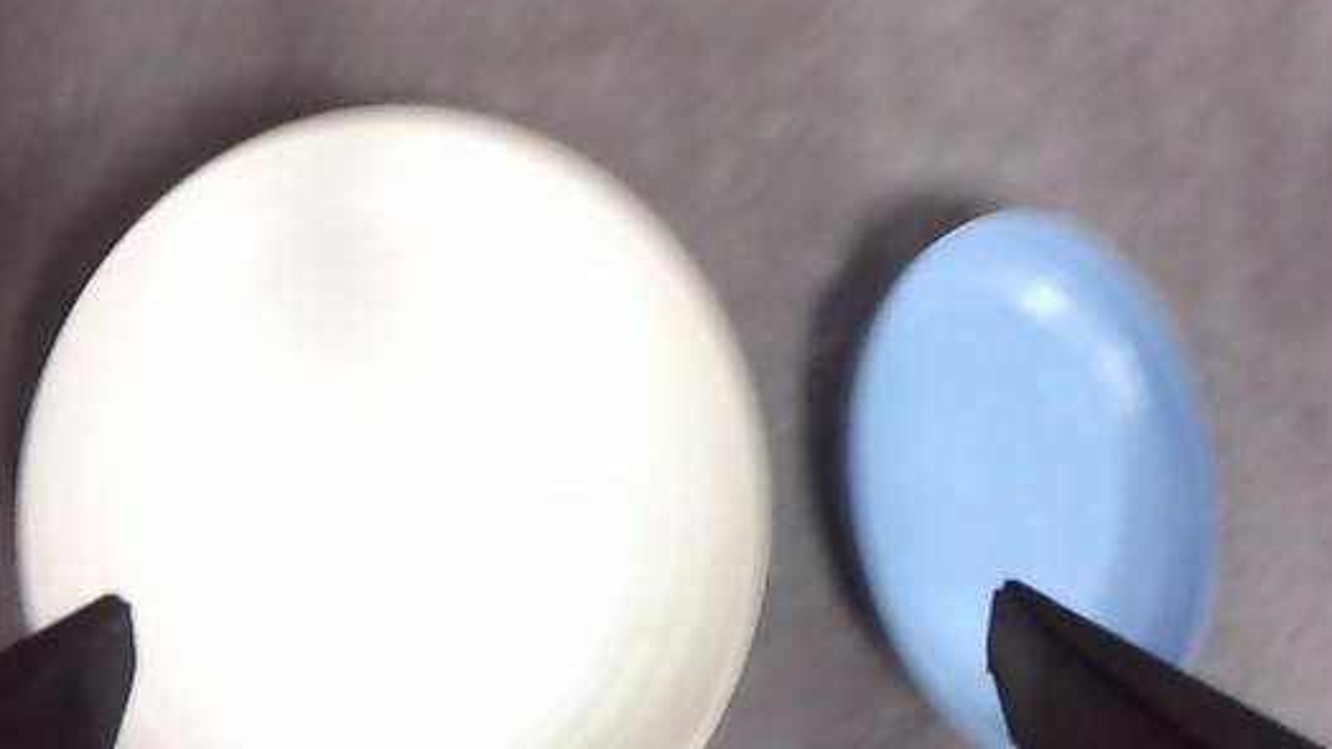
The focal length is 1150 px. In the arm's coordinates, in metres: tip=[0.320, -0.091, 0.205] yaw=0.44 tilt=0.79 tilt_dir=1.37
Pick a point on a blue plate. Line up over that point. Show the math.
Blue plate: at (1037, 444)
Where the gripper would land: (173, 632)
Gap right in the picture ≈ 0.317 m
Gap up in the picture ≈ 0.068 m
Picture right, in the arm's axes = (cos(yaw), sin(yaw)) = (cos(0.44), sin(0.44)) = (0.905, 0.426)
Picture up, in the arm's axes = (-sin(yaw), cos(yaw)) = (-0.426, 0.905)
Move = gap right × picture right + gap up × picture up = 0.317 × (0.905, 0.426) + 0.068 × (-0.426, 0.905) = (0.258, 0.197) m
New position = tip + move = (0.320, -0.091) + (0.258, 0.197) = (0.578, 0.106) m
Length of the move = √(0.258² + 0.197²) = 0.325 m
Lined up to begin with (within 0.02 m)? 0.325 ≥ 0.02, so no
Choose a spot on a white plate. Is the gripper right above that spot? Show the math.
White plate: at (396, 508)
Where the gripper would land: (173, 632)
Gap right in the picture ≈ 0.056 m
Gap up in the picture ≈ 0.032 m
Picture right, in the arm's axes = (cos(yaw), sin(yaw)) = (cos(0.44), sin(0.44)) = (0.905, 0.426)
Picture up, in the arm's axes = (-sin(yaw), cos(yaw)) = (-0.426, 0.905)
Move = gap right × picture right + gap up × picture up = 0.056 × (0.905, 0.426) + 0.032 × (-0.426, 0.905) = (0.037, 0.053) m
New position = tip + move = (0.320, -0.091) + (0.037, 0.053) = (0.357, -0.038) m
Length of the move = √(0.037² + 0.053²) = 0.065 m
Lined up (within 0.02 m)? 0.065 ≥ 0.02, so no
